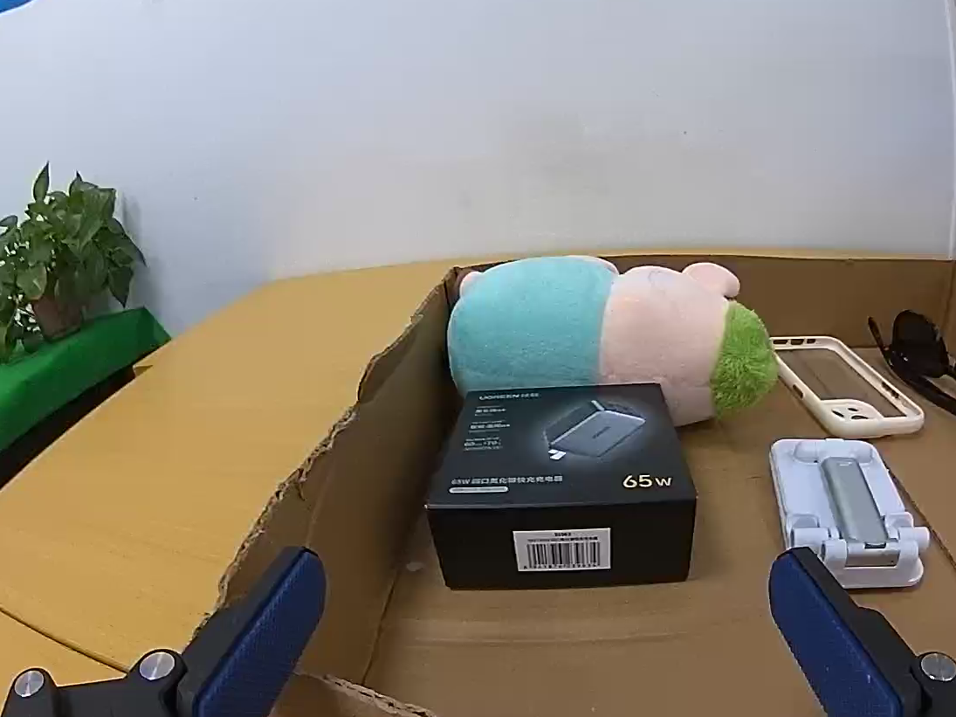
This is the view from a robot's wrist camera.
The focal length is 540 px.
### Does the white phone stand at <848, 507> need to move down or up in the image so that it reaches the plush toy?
Up.

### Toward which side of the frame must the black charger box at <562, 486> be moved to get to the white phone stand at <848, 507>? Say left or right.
Right.

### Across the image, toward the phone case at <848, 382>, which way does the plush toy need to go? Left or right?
Right.

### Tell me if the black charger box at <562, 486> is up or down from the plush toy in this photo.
Down.

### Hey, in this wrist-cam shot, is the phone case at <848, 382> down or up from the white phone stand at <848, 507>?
Up.

